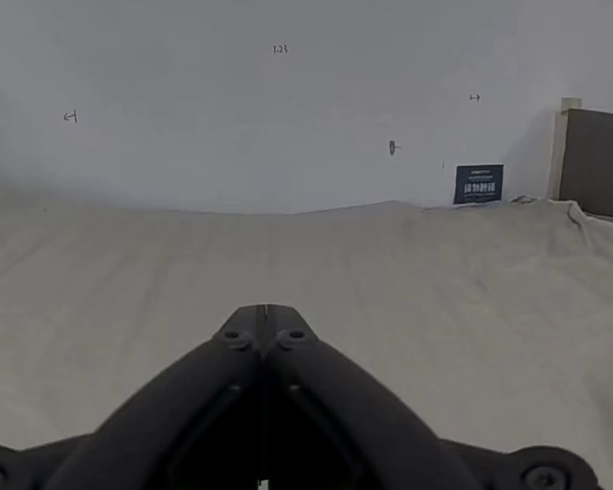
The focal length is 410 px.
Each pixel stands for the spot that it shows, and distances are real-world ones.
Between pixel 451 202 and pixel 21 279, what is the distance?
1185 mm

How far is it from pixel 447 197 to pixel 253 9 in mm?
825

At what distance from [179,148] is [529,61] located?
3.756 feet

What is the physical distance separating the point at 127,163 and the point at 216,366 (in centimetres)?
118.8

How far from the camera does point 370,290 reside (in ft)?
2.429

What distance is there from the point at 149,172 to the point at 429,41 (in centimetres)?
92.5

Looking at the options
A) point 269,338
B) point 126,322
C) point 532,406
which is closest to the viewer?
point 269,338

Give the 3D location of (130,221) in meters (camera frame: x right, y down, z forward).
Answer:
(-0.455, -0.047, 1.010)

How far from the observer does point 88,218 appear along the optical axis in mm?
989

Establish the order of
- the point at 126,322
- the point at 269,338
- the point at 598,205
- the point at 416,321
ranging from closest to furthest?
the point at 269,338 < the point at 126,322 < the point at 416,321 < the point at 598,205

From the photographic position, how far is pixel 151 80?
1045 mm

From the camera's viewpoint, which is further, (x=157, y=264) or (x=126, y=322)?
(x=157, y=264)

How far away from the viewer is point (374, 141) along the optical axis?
1176 millimetres

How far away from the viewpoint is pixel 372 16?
3.391 feet

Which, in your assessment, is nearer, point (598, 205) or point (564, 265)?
point (564, 265)

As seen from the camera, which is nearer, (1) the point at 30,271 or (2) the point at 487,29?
(1) the point at 30,271

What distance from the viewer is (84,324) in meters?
0.566

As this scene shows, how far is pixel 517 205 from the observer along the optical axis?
1.180 meters

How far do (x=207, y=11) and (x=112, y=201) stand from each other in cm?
64.5

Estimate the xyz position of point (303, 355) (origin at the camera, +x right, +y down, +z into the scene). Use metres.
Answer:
(0.000, 0.025, 0.093)

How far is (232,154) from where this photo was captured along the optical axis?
3.773 feet

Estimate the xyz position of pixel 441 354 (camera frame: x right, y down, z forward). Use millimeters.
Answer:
(191, 163, 570)

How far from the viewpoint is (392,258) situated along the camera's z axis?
87.1 cm
